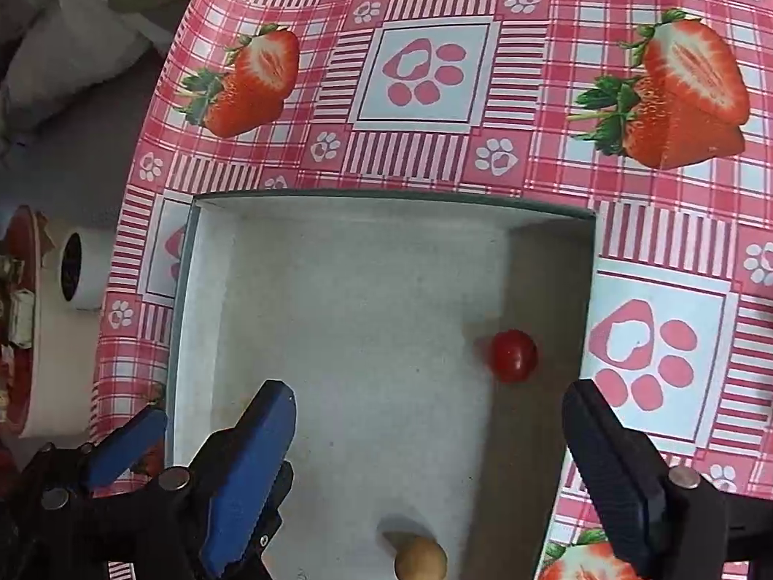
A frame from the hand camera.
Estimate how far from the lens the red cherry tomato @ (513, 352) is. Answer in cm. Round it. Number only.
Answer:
17
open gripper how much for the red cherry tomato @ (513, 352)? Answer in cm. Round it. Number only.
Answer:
2
